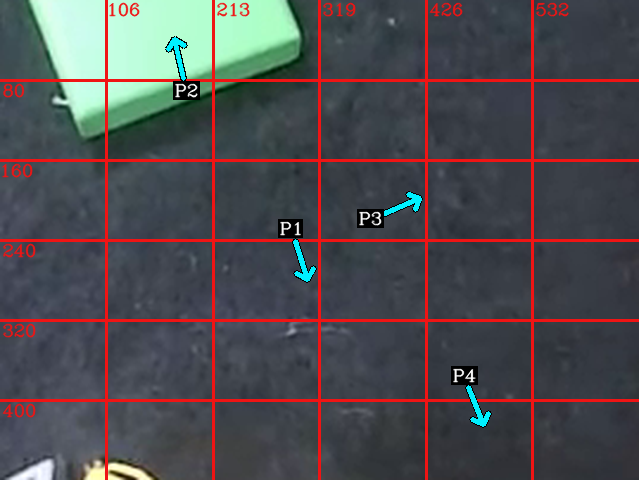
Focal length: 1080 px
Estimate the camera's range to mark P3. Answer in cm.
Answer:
16.2 centimetres
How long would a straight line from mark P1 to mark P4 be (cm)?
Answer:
3.1 centimetres
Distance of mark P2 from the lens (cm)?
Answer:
15.8 centimetres
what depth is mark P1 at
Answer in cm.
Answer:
15.7 centimetres
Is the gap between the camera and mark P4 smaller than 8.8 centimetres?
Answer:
nope
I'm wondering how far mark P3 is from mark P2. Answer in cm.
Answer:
4.2 centimetres
